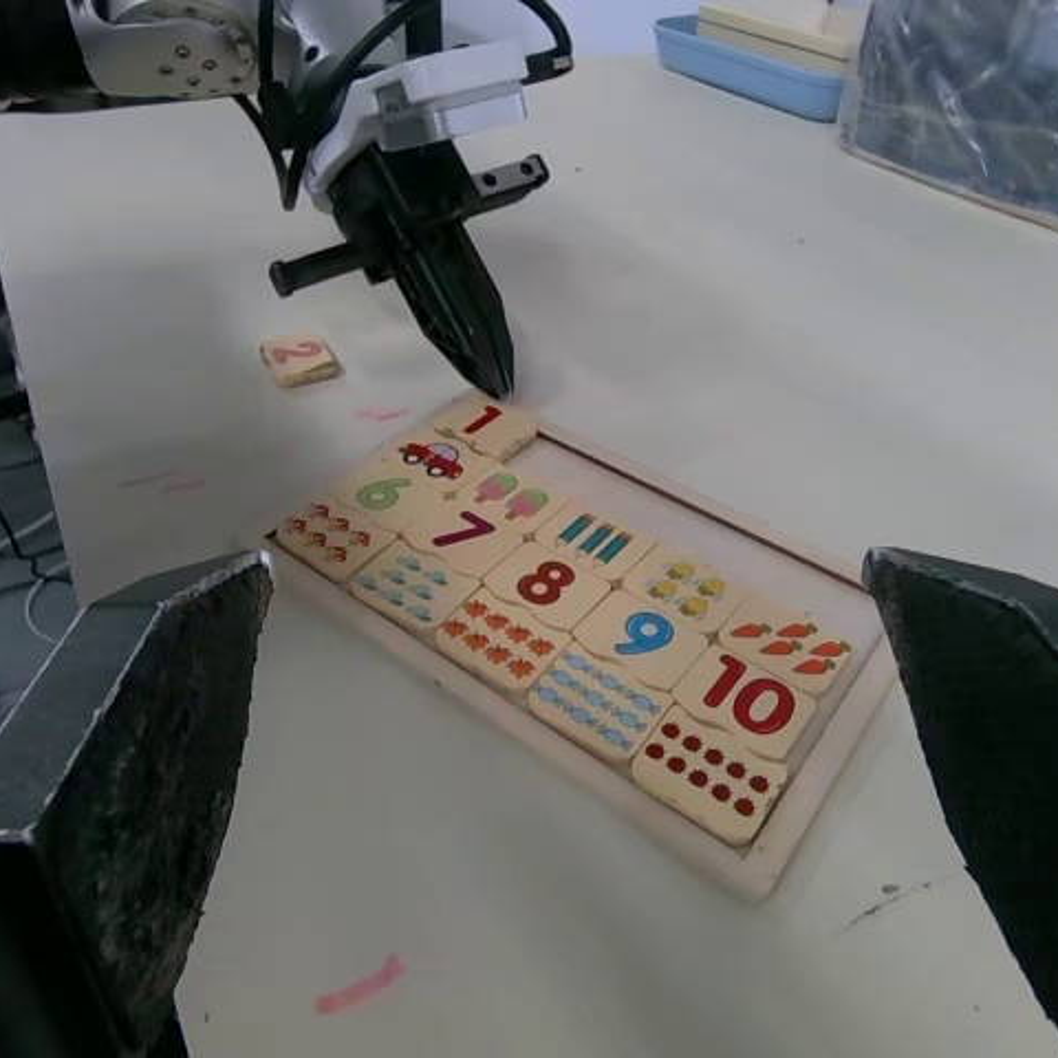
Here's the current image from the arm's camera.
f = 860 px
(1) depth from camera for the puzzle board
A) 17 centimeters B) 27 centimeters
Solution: B)
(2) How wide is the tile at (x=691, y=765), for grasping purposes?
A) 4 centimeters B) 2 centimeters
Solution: A)
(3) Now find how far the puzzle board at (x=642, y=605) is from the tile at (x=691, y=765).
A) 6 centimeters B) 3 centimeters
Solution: A)
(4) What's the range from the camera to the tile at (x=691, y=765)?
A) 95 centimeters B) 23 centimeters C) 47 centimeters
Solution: B)
